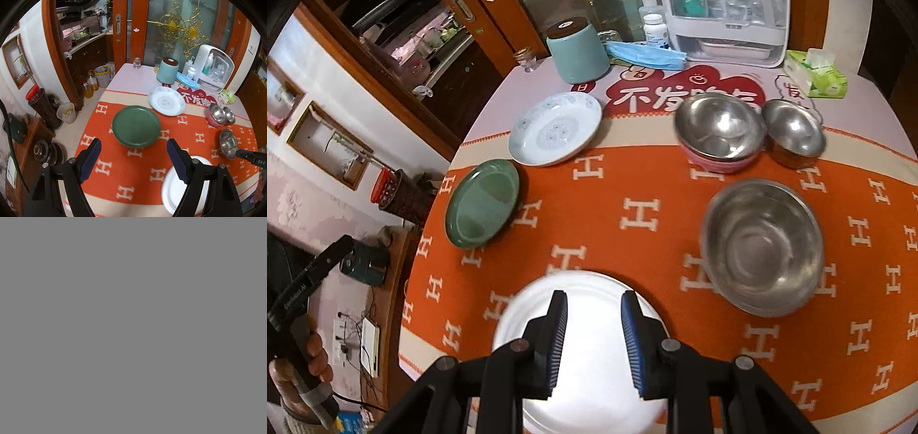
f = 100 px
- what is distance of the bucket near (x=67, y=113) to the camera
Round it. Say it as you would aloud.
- One hundred eighteen centimetres
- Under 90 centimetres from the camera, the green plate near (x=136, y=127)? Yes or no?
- Yes
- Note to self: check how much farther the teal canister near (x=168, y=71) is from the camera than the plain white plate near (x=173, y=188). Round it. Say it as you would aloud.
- Twenty-five centimetres
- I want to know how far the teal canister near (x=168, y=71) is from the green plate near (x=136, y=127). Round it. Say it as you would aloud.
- Thirty-three centimetres
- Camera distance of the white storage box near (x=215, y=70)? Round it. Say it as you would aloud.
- Forty-six centimetres
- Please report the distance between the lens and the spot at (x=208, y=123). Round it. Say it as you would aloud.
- Forty centimetres
